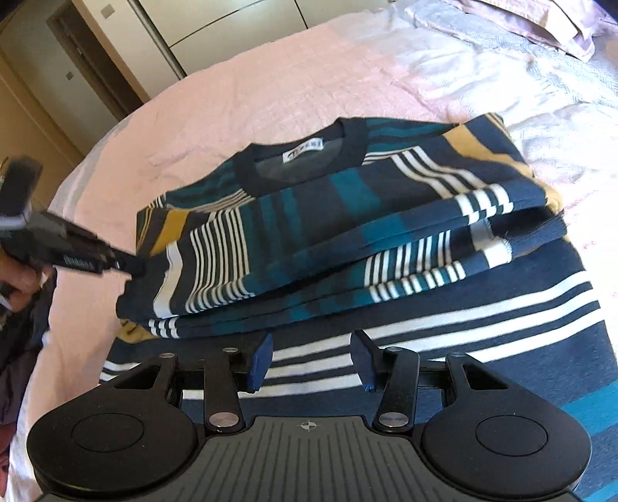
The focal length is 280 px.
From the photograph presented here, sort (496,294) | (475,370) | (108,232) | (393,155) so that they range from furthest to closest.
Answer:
(108,232)
(393,155)
(496,294)
(475,370)

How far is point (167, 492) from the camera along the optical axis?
3.4cm

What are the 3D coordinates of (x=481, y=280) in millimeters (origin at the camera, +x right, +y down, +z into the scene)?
(123, 9, 173)

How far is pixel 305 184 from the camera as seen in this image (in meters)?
0.29

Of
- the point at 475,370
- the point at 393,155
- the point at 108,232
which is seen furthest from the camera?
the point at 108,232

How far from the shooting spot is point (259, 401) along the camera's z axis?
19.0cm

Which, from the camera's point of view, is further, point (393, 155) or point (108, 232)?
point (108, 232)

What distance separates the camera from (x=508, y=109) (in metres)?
0.28

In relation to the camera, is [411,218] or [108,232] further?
[108,232]

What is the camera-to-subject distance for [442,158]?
253 mm

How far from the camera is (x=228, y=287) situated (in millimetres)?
236

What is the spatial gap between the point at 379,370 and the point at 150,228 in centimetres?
36.4

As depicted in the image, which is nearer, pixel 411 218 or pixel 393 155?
pixel 411 218

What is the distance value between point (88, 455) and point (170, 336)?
23.0 centimetres

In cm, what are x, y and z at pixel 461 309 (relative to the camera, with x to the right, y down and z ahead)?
(10.4, 2.8, 16.9)

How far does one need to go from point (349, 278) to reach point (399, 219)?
5.8 cm

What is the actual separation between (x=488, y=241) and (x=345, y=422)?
0.18 metres

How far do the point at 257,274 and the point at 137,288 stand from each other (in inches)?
6.45

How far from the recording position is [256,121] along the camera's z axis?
1.473 ft

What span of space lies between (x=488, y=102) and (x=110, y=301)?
0.59m

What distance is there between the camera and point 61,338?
1.095 ft

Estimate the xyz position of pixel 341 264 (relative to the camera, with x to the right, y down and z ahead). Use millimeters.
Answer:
(29, -2, 221)

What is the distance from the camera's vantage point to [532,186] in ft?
0.56
